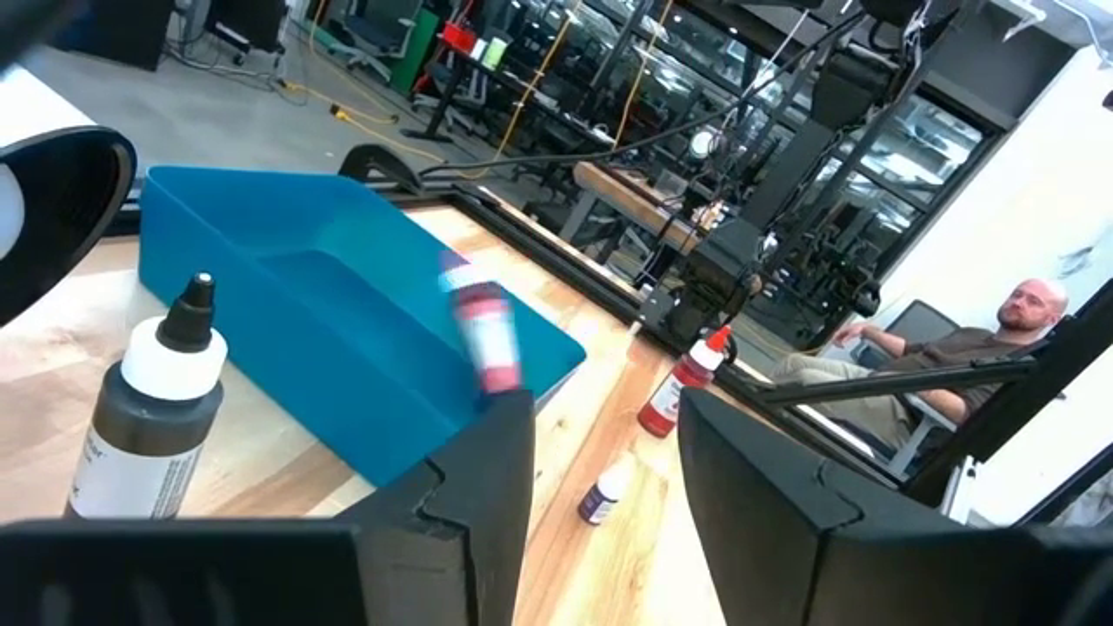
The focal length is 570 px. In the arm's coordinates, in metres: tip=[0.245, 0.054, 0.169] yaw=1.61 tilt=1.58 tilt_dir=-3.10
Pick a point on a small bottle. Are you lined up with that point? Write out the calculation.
Small bottle: at (160, 397)
Spot straight below the gripper: below the image
Error right in the image ~ -0.103 m
Error up in the image ~ 0.060 m
Image right, in the arm's axes = (cos(yaw), sin(yaw)) = (cos(1.61), sin(1.61)) = (-0.039, 0.999)
Image up, in the arm's axes = (-sin(yaw), cos(yaw)) = (-0.999, -0.039)
Move = error right * image right + error up * image up = -0.103 * (-0.039, 0.999) + 0.060 * (-0.999, -0.039) = (-0.056, -0.105) m
New position = tip + move = (0.245, 0.054) + (-0.056, -0.105) = (0.189, -0.051) m
Distance to move = sqrt((-0.056)**2 + (-0.105)**2) = 0.119 m
Lined up (within 0.02 m)? 0.119 >= 0.02, so no
